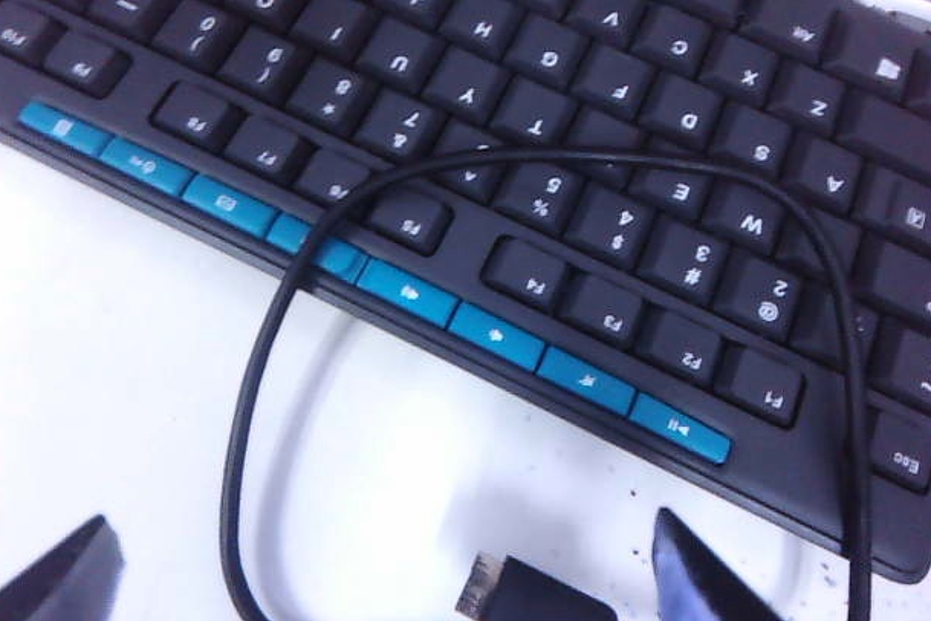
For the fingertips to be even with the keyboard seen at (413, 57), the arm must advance 11.4 centimeters.
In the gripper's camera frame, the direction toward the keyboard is up.
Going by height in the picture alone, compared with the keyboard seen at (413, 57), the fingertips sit lower.
